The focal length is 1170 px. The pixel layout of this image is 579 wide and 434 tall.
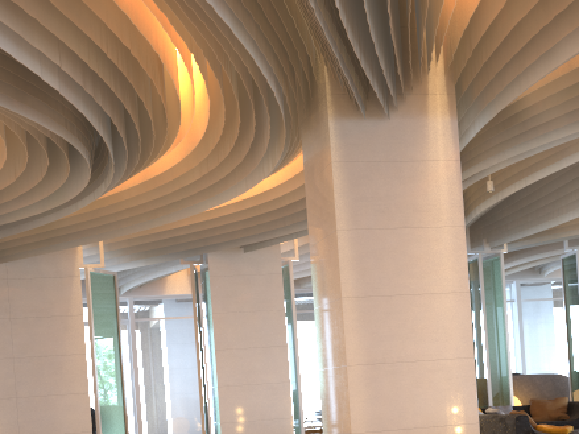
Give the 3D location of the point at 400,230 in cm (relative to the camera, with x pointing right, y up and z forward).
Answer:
(103, -12, 1097)

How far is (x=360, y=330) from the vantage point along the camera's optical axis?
10.8 metres

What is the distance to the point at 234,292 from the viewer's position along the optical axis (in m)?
20.3

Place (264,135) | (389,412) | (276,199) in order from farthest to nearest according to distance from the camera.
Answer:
(276,199)
(264,135)
(389,412)

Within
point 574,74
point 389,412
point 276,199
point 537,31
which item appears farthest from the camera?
point 276,199

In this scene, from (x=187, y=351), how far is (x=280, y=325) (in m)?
7.74

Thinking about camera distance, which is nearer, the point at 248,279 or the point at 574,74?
the point at 574,74

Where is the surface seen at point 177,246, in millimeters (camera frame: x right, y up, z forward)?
(-1880, -514, 20391)

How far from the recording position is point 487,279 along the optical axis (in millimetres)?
22202

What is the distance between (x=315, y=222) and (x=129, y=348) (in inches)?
646

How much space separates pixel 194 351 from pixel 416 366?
56.8 ft

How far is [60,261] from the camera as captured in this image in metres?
20.1

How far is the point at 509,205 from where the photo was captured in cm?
1946

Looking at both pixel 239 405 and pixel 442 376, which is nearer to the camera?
pixel 442 376

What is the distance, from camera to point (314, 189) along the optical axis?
11721 mm

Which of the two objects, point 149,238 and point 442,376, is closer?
point 442,376

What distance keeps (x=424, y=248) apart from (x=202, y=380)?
34.4 ft

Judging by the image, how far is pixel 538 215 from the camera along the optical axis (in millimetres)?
19193

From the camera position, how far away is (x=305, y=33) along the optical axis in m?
10.2

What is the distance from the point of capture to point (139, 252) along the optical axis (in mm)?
21188

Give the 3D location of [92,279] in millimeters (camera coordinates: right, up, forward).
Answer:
(-3288, -1076, 20397)

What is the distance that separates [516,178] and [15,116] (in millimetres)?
6736

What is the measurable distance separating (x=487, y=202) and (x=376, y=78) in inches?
272
